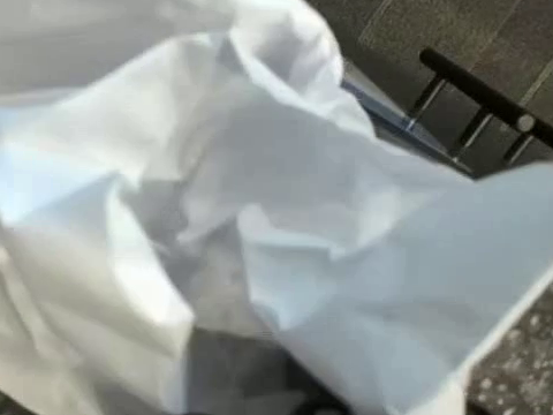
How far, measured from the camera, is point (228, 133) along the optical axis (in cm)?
14.9

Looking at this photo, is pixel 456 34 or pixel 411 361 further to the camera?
pixel 456 34

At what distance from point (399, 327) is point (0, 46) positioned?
0.268 ft

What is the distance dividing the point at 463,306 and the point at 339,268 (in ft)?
0.066

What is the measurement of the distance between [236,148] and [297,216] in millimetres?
17

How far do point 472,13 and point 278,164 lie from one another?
88.7 cm

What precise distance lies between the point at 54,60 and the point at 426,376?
82 mm

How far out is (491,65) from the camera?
100.9 centimetres

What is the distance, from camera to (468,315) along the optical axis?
0.125 m

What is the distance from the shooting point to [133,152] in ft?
0.478

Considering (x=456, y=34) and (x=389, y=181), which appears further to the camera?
(x=456, y=34)

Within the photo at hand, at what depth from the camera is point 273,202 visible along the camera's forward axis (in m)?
0.144

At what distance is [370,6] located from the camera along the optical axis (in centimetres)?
96.4

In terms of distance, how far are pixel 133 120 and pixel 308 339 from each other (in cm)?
4.8

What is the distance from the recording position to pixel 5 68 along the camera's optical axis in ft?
0.474

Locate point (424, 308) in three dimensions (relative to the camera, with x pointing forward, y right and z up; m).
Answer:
(0.128, 0.022, -0.015)

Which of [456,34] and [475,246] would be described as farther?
[456,34]

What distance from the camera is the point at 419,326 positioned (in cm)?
12.6

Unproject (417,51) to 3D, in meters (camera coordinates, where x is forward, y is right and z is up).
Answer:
(0.991, 0.156, 0.175)

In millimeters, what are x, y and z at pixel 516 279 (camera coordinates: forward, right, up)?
(128, 35, -11)

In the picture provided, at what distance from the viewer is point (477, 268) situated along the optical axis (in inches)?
5.15
